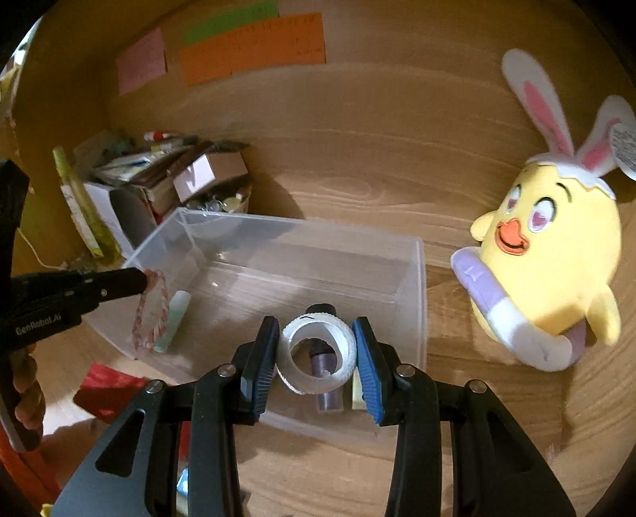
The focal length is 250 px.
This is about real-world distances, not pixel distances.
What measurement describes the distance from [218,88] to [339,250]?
25.7 cm

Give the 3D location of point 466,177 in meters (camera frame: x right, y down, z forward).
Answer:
(0.168, -0.096, 0.222)

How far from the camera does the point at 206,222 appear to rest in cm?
24.4

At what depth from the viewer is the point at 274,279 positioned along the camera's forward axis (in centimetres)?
26.6

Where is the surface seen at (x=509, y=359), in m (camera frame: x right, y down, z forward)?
(0.192, 0.094, 0.171)

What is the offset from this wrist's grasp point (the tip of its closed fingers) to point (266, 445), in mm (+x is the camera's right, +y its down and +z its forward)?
(-37, 100, 17)

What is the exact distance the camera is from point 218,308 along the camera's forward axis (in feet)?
0.79

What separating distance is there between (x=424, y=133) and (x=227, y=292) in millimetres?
271

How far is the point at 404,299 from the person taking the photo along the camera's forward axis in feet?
0.66

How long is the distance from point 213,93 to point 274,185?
0.521ft

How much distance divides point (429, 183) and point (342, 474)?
0.953ft

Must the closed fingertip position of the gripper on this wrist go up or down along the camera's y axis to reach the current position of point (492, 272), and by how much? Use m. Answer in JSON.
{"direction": "up", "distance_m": 0.030}

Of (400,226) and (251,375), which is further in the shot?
(400,226)

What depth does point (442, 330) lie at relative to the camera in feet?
0.68

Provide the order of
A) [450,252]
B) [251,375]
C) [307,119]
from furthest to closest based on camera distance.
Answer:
[450,252]
[307,119]
[251,375]

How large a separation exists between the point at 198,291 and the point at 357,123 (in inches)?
10.07

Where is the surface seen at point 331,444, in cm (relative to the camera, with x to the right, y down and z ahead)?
(1.3, 13.3, 14.5)

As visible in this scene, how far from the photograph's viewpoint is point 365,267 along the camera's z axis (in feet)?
0.75

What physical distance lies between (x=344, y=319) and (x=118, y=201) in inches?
11.63

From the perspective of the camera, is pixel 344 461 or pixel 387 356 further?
pixel 344 461

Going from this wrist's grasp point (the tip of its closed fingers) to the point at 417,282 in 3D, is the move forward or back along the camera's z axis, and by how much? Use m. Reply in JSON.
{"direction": "forward", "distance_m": 0.034}

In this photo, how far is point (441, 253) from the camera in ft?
0.92

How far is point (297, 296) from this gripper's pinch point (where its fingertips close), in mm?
120

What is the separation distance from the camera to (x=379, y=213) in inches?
11.61

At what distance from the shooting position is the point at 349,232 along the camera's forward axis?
8.06 inches

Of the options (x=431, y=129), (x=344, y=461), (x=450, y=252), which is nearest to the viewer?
(x=344, y=461)

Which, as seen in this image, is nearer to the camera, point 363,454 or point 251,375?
point 251,375
